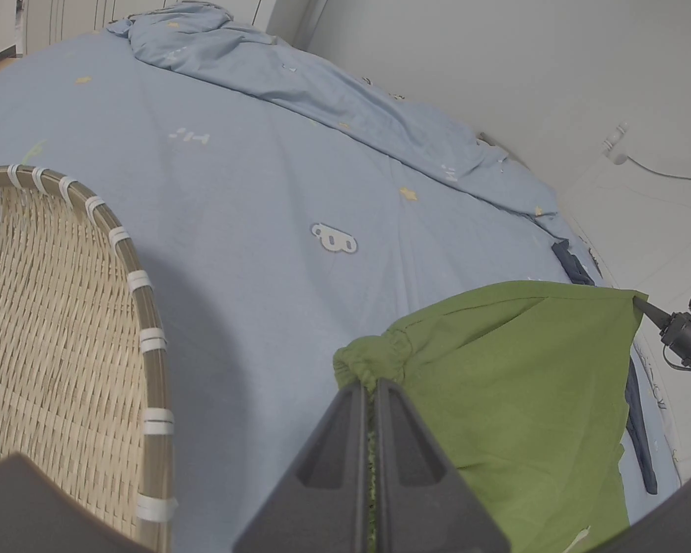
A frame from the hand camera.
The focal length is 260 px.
**Question:** Depth reading at point (x=231, y=284)? Report lengths in cm.
**Answer:** 19.0

**Question:** Would you say point (x=136, y=218) or point (x=336, y=233) is farther from the camera?
**Answer:** point (x=336, y=233)

**Question:** Quick one: depth of point (x=511, y=224)? Report lengths in cm.
**Answer:** 52.5

**Question:** depth of point (x=309, y=118)
Report lengths in cm.
**Answer:** 41.0

**Question:** Please tell me the depth of point (x=270, y=180) as seen from the camera. Report lengths in cm.
**Answer:** 27.3

